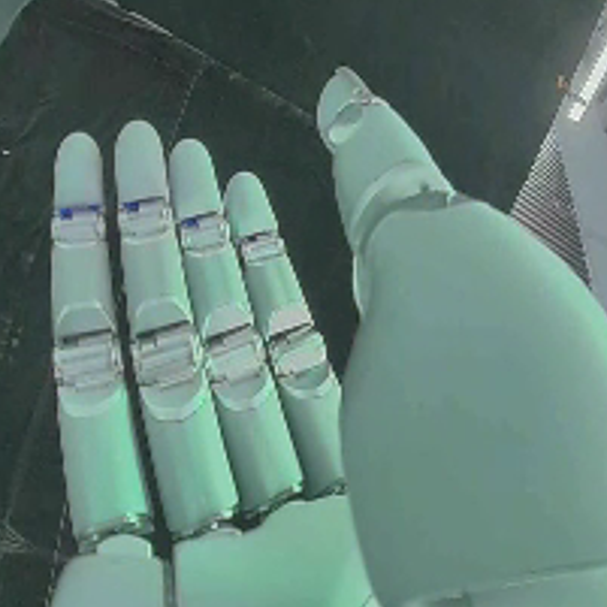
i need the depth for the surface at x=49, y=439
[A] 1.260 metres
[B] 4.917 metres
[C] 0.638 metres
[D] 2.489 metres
C
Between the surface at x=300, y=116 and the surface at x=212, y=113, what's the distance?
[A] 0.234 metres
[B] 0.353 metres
A
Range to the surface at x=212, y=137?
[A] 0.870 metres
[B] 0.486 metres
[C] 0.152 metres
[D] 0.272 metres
A
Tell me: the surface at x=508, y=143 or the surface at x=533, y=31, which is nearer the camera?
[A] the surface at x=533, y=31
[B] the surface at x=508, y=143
A
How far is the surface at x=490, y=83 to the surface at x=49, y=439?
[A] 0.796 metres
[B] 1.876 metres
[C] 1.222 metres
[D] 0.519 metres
C
